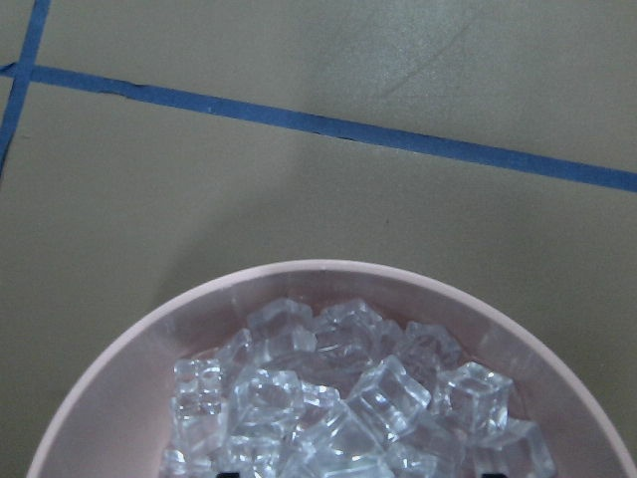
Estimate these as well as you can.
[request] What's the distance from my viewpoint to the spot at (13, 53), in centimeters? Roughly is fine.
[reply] 27cm.
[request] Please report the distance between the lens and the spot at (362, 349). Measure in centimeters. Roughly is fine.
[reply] 19cm.
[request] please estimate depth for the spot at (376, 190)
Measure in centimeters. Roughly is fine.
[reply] 25cm.
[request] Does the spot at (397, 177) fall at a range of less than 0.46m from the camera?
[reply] Yes.
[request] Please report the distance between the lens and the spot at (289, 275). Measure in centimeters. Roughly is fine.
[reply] 15cm.
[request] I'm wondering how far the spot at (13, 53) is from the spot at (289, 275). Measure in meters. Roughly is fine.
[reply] 0.24m.
